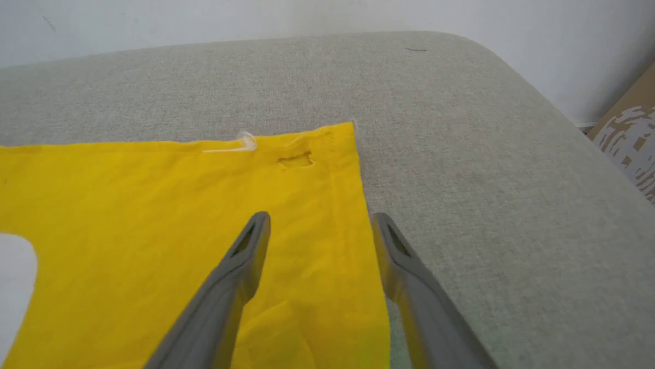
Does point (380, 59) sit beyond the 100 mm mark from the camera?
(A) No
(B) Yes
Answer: B
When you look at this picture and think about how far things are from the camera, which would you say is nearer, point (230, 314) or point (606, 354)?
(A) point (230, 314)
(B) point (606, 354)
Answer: A
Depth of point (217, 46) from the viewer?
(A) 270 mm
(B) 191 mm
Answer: A
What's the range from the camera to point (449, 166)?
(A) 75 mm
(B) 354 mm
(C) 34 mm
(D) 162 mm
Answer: D
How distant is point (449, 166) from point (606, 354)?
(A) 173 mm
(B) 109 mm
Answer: B
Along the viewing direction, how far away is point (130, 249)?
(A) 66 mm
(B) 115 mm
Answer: B
